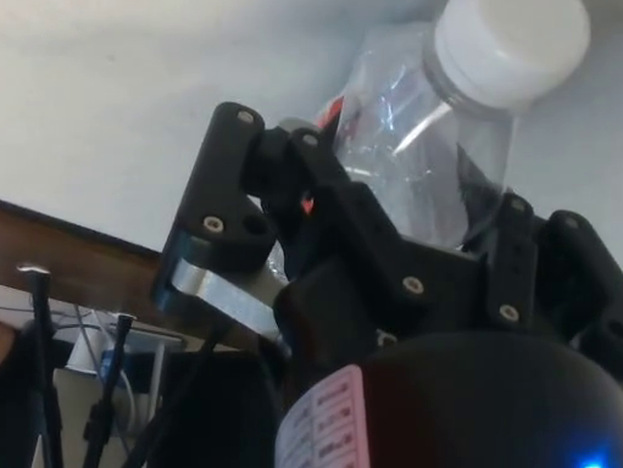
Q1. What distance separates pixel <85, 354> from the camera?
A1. 1406 mm

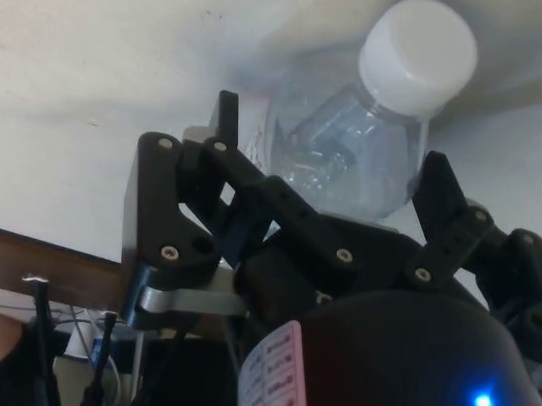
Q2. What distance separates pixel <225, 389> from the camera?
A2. 1500 mm

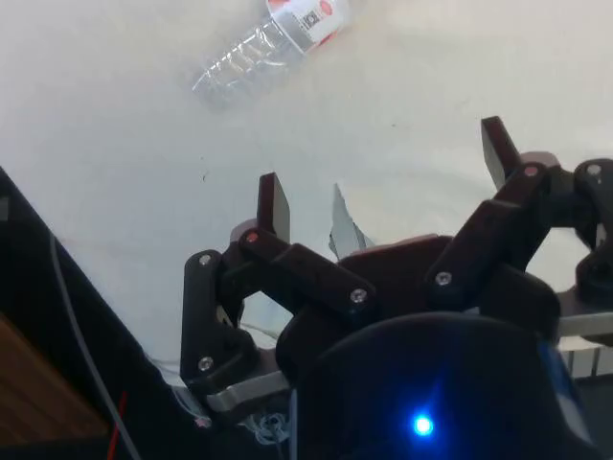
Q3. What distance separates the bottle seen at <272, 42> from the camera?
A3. 576 mm

